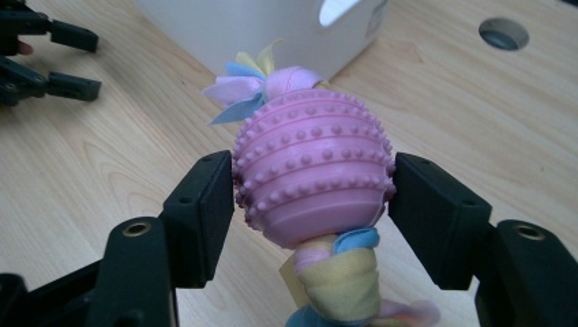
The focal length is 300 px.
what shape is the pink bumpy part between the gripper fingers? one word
Round
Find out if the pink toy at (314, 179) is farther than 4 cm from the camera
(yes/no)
Yes.
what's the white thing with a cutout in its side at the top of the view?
a plastic bin
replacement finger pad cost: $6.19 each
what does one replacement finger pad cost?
A replacement finger pad costs $6.19.
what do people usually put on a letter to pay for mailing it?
a postage stamp
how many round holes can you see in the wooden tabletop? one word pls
One
